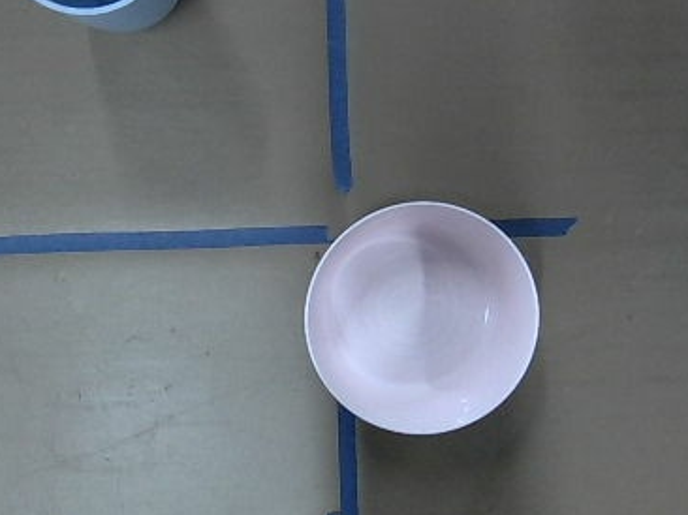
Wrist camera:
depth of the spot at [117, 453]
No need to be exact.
19 inches

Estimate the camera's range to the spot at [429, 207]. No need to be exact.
17 inches

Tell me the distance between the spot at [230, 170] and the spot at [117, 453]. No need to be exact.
7 inches

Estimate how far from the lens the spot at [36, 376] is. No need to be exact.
19 inches

